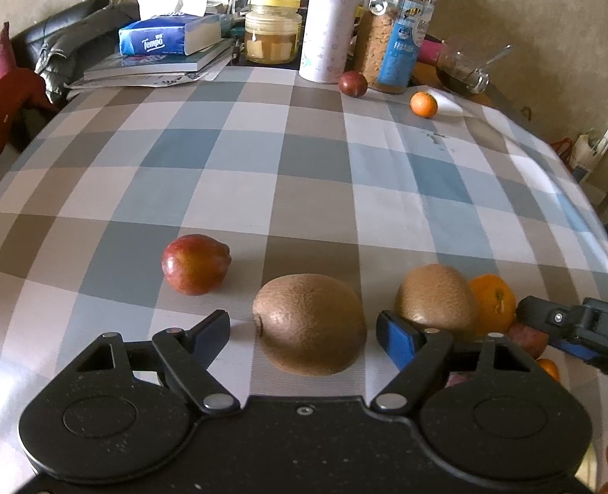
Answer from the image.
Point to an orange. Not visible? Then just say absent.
x=494, y=303
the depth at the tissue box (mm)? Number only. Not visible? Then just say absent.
323
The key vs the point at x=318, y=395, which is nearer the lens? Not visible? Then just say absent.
absent
